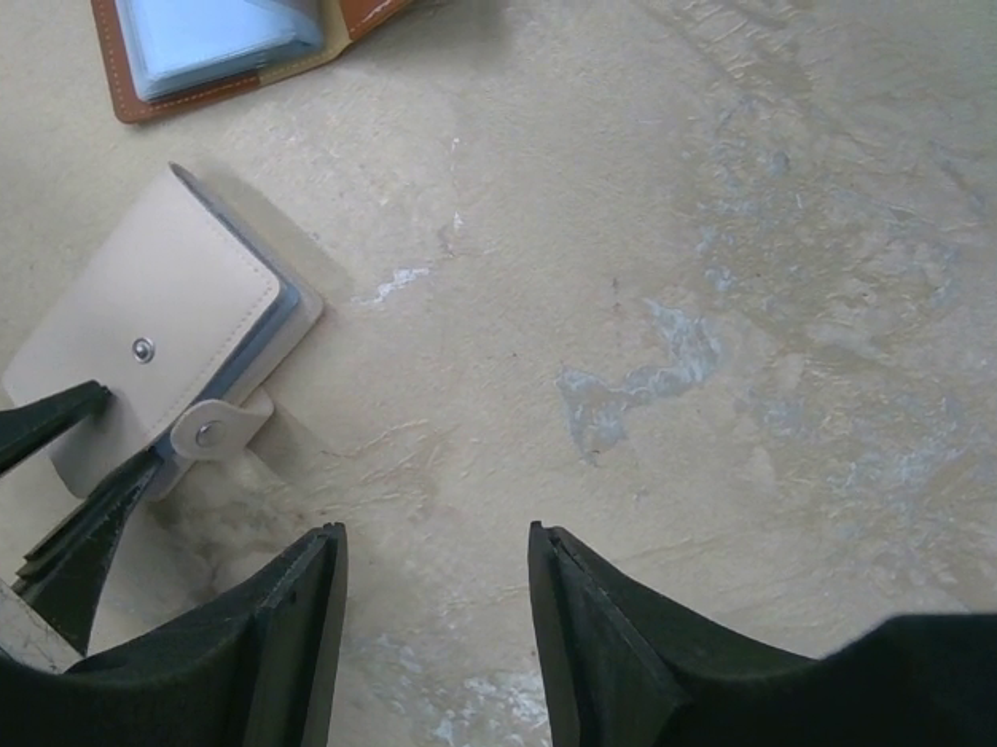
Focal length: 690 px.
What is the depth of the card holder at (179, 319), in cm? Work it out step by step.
Real size ≈ 8.6 cm
Edge pixels: (70, 285), (255, 431)
Size in the image = √((255 − 70)² + (431 − 285)²) = 236 px
Distance from the camera = focal length × real size ÷ size in the image = 690 × 8.6 ÷ 236 = 25.1 cm
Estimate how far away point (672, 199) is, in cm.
22.9
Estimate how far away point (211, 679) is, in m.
0.065
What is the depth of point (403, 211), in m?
0.248
